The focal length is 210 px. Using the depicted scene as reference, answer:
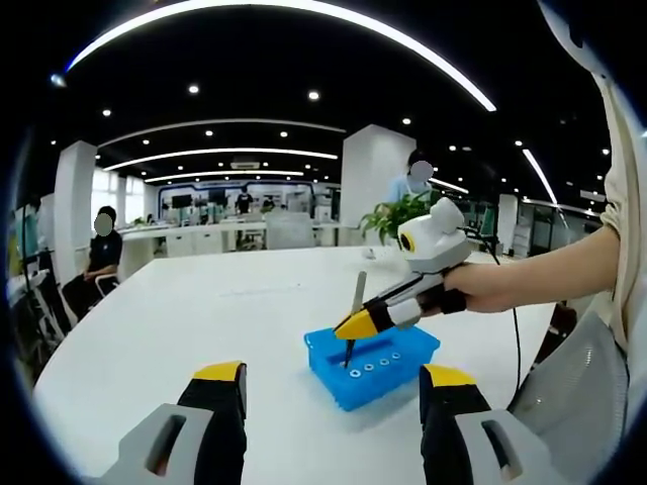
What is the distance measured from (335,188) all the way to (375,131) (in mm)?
2370

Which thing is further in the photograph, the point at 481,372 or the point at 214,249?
the point at 214,249

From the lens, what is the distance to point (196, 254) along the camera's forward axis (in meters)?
2.181

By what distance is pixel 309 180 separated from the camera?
5.120 m

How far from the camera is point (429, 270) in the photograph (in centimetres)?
21.8

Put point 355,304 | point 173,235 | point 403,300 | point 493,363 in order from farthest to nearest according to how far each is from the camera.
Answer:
point 173,235 → point 493,363 → point 355,304 → point 403,300

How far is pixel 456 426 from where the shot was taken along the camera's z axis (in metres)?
0.049

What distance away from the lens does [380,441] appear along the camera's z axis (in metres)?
0.168

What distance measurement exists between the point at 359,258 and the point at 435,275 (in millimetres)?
825

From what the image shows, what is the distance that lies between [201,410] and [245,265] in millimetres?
835

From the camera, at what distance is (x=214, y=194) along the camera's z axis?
4.616 meters

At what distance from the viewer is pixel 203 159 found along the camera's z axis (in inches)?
167.10

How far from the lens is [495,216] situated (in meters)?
1.432

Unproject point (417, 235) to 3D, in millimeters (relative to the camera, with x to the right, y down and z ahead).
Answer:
(88, -29, 219)

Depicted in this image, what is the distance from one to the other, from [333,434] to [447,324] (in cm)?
35.2

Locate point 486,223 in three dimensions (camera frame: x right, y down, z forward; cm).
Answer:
(123.7, -32.3, 142.1)

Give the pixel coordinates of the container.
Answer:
[389, 369]

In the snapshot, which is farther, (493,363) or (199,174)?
(199,174)
